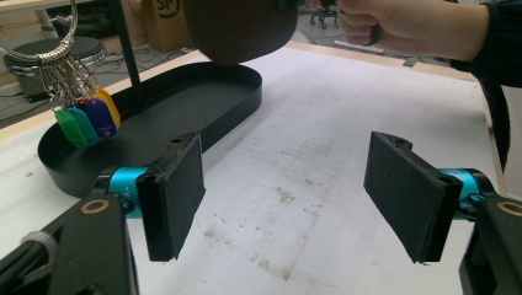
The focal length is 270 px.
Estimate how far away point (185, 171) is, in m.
0.090
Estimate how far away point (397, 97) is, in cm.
41.0
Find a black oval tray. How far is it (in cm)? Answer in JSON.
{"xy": [203, 95], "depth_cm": 41.3}
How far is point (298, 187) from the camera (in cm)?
25.9
